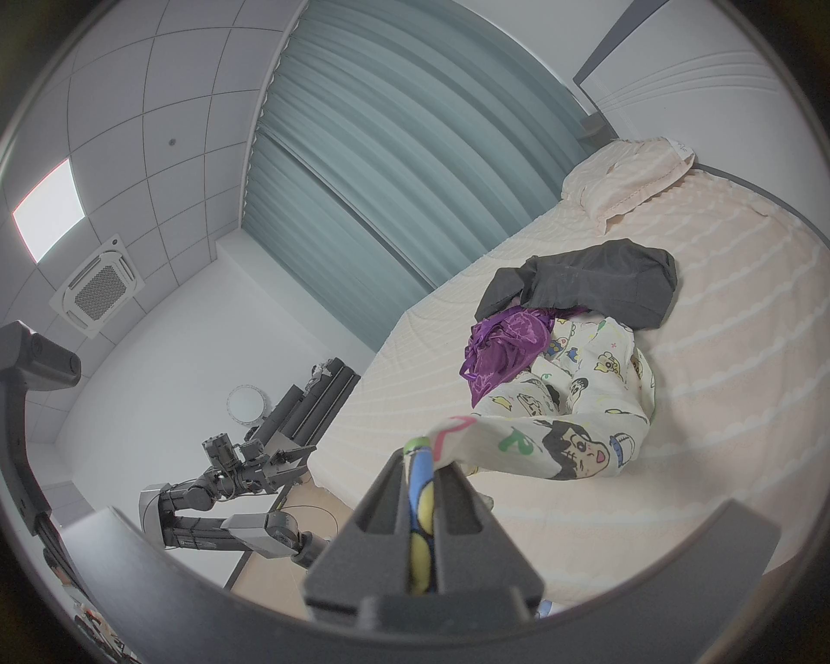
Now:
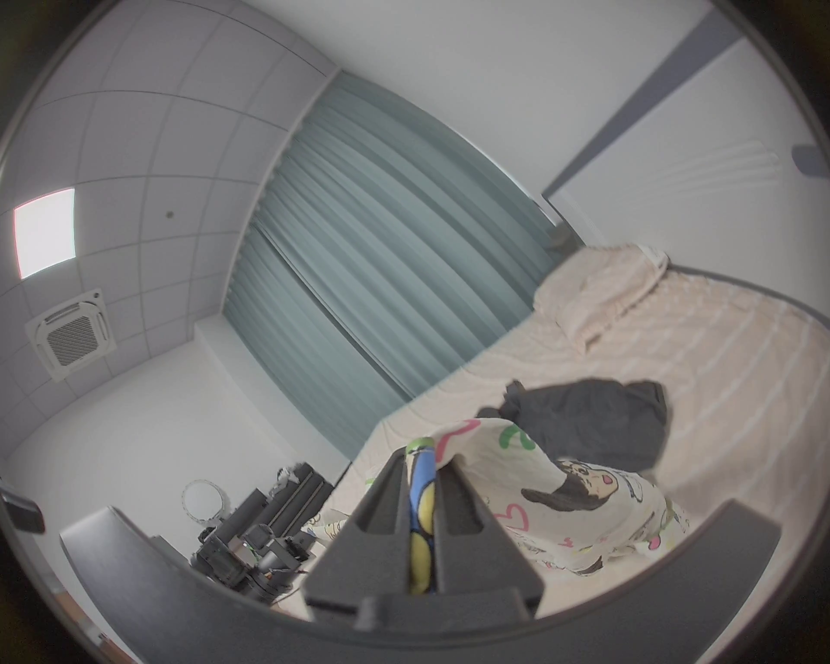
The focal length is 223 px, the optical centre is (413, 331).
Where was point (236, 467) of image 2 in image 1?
[274, 369]
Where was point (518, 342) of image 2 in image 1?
[542, 227]
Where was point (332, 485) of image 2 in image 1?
[361, 376]
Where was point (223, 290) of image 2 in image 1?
[238, 204]
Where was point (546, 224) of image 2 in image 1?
[579, 113]
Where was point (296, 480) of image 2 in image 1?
[329, 374]
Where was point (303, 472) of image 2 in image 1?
[335, 367]
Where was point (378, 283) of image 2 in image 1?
[398, 171]
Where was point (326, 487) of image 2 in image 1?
[356, 378]
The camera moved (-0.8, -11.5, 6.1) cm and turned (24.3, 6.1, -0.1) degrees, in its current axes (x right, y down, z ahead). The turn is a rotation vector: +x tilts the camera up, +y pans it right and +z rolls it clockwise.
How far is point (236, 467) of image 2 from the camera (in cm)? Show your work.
In image 1: (274, 369)
Lens distortion: too large to triangulate
Depth ≈ 195.8 cm
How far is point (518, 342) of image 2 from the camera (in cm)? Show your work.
In image 1: (542, 227)
Lens distortion: too large to triangulate
Depth ≈ 103.3 cm
